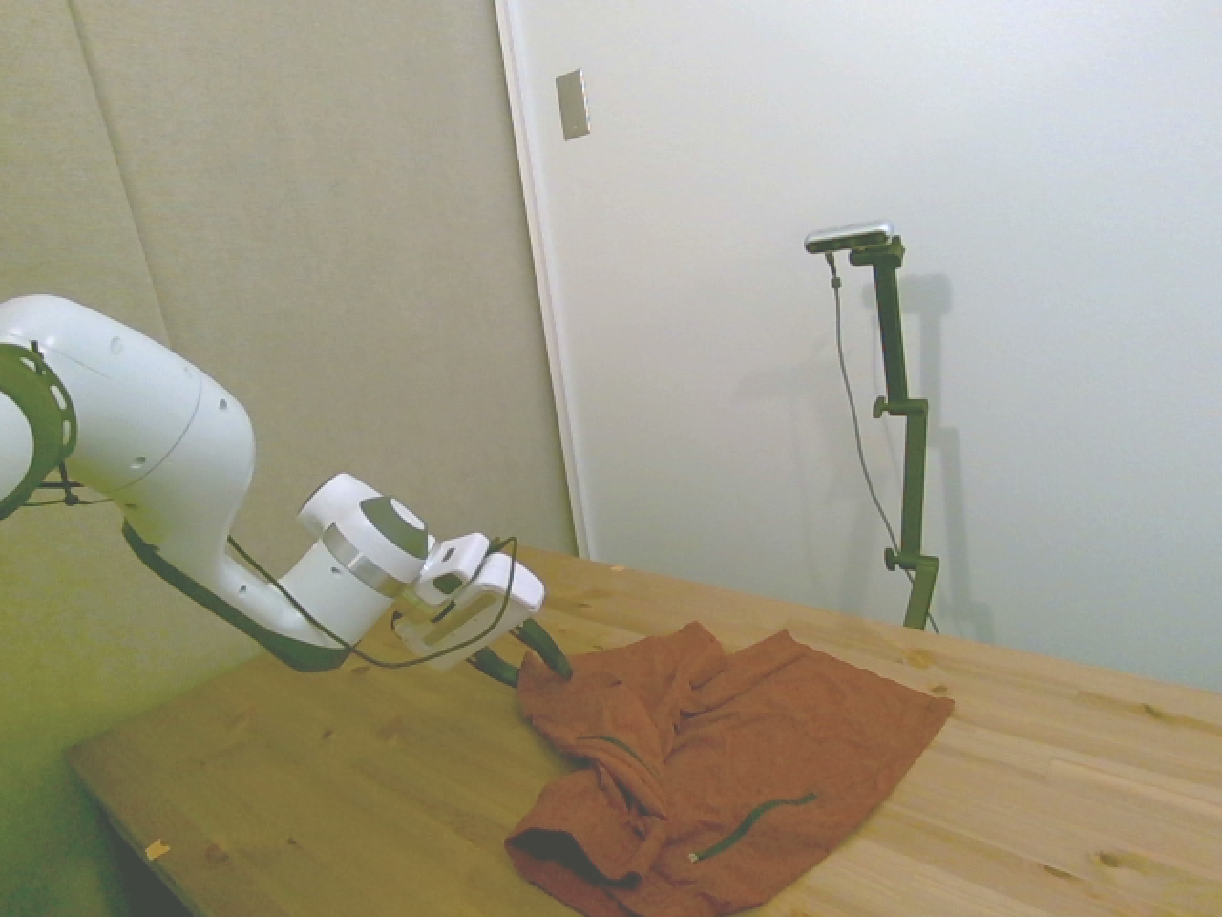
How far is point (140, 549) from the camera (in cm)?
57.3
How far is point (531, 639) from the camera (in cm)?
85.4
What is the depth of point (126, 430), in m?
0.492
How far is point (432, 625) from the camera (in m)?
0.870
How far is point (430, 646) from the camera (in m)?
0.893
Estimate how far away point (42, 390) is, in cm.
41.4
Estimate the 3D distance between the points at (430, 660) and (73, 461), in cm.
50.1
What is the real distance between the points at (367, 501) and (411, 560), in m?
0.073
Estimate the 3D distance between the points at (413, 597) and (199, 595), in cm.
23.6
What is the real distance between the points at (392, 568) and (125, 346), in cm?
30.4
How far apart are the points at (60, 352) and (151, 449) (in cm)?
8.0
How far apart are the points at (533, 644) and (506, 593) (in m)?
0.090
